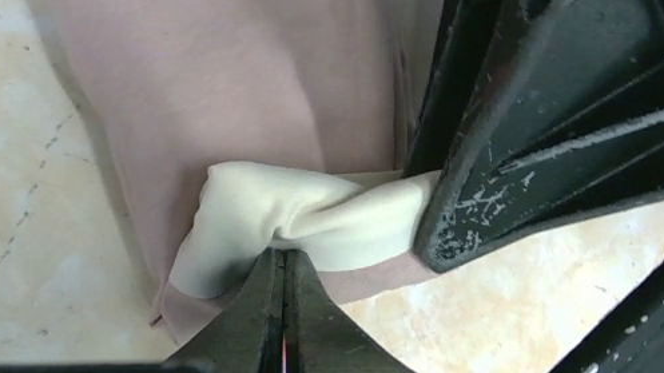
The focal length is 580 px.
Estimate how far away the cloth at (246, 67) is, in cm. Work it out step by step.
Real span ≈ 8.7 cm
Edges: (93, 105), (394, 32)
Span in pixels = √((394 - 93)² + (105 - 32)²) = 310 px
Distance = focal length × real span / span in pixels = 580 × 8.7 / 310 = 16.3 cm
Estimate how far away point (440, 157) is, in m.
0.162
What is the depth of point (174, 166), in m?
0.147
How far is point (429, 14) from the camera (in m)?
0.178
